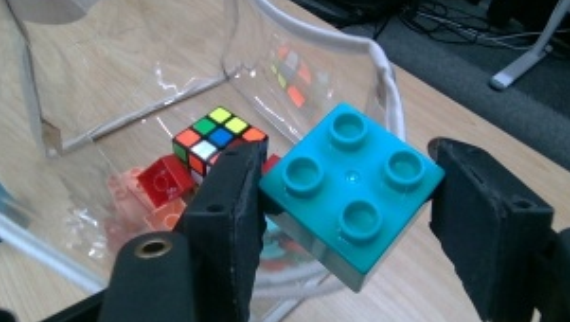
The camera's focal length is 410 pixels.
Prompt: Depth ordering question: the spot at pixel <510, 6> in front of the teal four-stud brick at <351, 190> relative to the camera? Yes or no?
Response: no

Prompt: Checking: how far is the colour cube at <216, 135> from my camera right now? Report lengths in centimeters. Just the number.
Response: 34.0

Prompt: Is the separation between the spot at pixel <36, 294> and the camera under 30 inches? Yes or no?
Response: yes

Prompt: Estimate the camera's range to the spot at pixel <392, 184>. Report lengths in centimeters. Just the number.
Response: 8.7

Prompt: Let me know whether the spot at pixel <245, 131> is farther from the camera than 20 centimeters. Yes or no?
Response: yes

